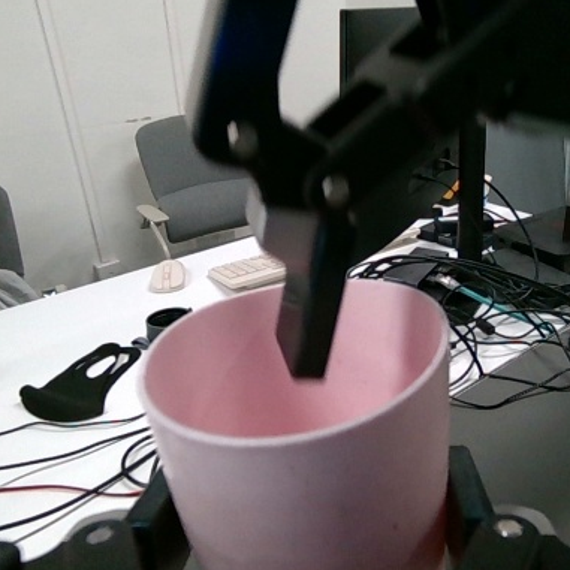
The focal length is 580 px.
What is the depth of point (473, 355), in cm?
81.8
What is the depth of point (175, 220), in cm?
201.6
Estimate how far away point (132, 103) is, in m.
2.08
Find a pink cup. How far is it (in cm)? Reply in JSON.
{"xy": [310, 485], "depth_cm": 9.8}
